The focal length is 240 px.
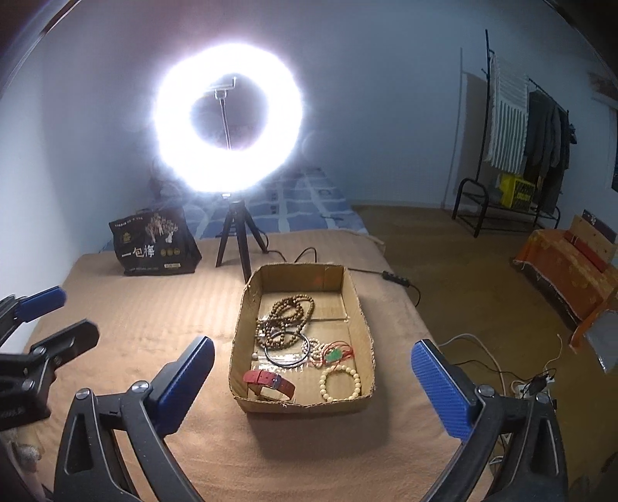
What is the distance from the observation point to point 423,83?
126.9 cm

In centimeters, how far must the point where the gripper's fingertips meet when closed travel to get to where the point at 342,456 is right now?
21.7

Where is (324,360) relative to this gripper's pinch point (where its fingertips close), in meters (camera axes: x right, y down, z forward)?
(0.018, 0.099, 0.201)

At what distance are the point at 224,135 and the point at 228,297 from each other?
0.318 m

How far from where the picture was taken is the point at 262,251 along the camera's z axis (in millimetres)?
598

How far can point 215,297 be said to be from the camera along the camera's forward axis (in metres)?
0.455

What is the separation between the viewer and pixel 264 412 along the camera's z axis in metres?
0.270

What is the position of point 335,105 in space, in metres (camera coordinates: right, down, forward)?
(0.173, -1.152, 1.401)

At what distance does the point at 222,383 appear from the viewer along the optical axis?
0.301 meters

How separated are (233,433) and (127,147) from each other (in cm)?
121.6

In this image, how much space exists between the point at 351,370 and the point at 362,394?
4.0 cm

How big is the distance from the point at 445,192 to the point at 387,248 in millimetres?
1094

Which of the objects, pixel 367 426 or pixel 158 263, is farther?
pixel 158 263

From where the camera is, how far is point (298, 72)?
1.240 m

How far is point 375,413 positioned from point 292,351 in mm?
157

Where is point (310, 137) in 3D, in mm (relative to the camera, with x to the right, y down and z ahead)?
(-6, -939, 1527)

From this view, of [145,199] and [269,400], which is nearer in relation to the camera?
[269,400]

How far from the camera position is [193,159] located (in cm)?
38.0

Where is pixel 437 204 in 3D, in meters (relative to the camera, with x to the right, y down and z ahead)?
(1.146, -0.574, 1.894)

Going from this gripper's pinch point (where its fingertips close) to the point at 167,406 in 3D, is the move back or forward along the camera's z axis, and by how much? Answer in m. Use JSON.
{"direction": "back", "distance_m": 0.067}

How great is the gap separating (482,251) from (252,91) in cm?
160.1

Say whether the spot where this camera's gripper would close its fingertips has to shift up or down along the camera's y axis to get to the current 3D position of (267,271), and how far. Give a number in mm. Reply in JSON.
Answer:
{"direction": "up", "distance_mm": 29}

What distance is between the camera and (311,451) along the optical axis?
0.227 meters

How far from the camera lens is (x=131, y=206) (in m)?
0.876

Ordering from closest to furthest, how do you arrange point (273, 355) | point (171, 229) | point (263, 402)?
1. point (263, 402)
2. point (273, 355)
3. point (171, 229)

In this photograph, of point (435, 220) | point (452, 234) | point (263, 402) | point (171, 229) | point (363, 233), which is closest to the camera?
point (263, 402)

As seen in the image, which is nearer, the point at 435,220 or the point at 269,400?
the point at 269,400
